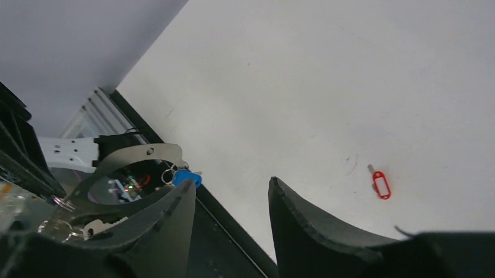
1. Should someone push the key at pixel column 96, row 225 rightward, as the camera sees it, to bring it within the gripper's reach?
Yes.
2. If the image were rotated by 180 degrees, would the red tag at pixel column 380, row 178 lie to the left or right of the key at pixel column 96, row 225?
Left.
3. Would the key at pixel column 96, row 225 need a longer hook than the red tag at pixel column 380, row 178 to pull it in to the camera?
No.
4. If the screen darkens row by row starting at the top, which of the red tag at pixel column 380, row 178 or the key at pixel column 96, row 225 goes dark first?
The red tag.
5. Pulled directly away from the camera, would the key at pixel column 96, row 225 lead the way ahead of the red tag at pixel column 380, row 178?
No.
